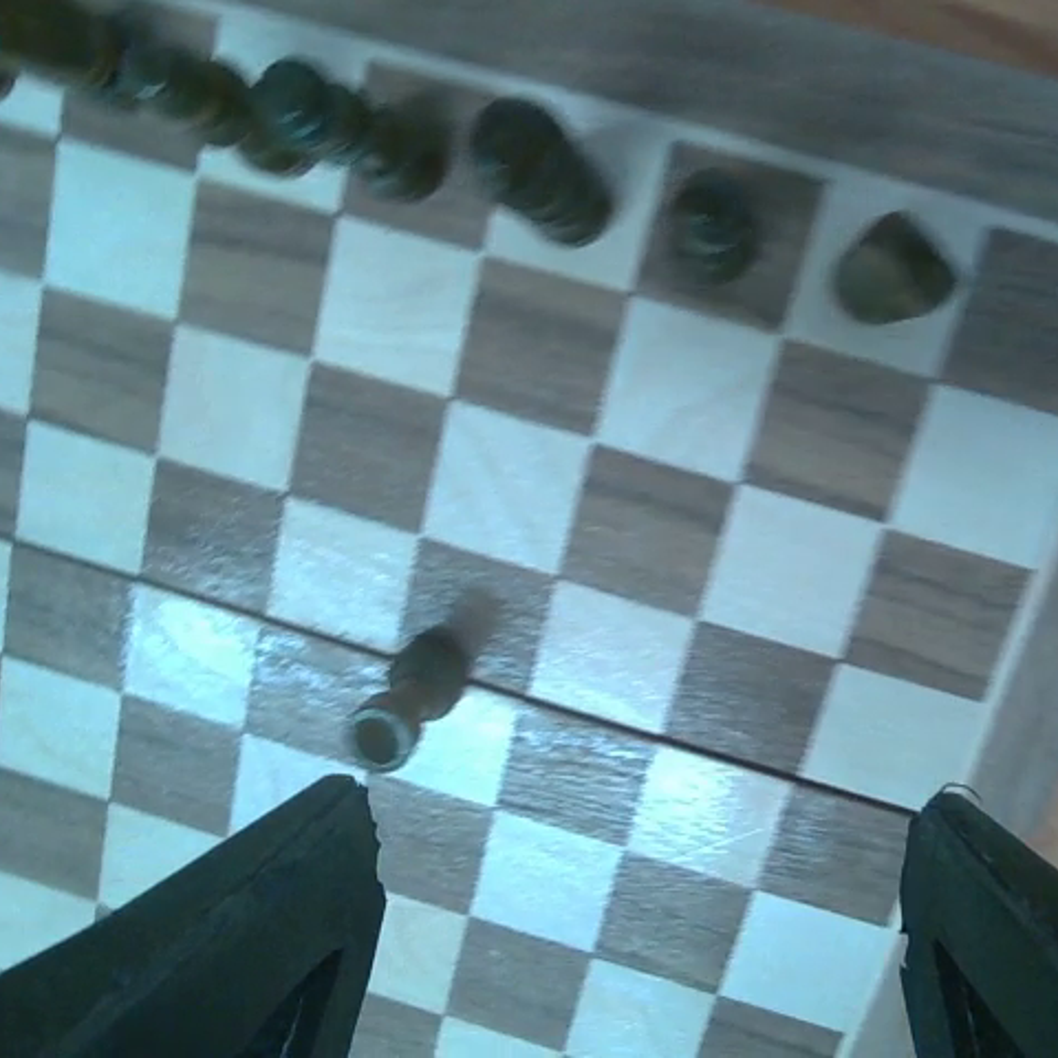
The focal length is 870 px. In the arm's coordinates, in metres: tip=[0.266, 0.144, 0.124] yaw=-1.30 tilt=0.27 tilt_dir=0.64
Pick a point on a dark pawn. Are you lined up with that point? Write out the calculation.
Dark pawn: pixel (532, 170)
Where the gripper would land: (692, 609)
Error right in the image ≈ -0.020 m
Error up in the image ≈ 0.077 m
Image right, in the arm's axes = (cos(yaw), sin(yaw)) = (cos(-1.30), sin(-1.30)) = (0.267, -0.964)
Image up, in the arm's axes = (-sin(yaw), cos(yaw)) = (0.964, 0.267)
Move = error right * image right + error up * image up = -0.020 * (0.267, -0.964) + 0.077 * (0.964, 0.267) = (0.069, 0.040) m
New position = tip + move = (0.266, 0.144) + (0.069, 0.040) = (0.335, 0.184) m
Length of the move = sqrt(0.069^2 + 0.040^2) = 0.080 m
Lined up (within 0.02 m)? 0.080 >= 0.02, so no
